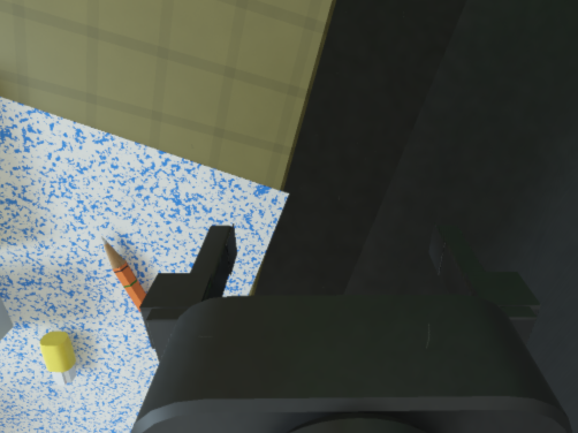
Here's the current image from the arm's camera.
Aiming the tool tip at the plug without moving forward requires 18.2cm left and 10.7cm down.
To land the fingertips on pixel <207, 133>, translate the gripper 6.5cm left, 4.4cm up and 3.4cm forward.
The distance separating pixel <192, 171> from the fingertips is 8.6cm.
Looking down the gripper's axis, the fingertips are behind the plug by 1.7cm.
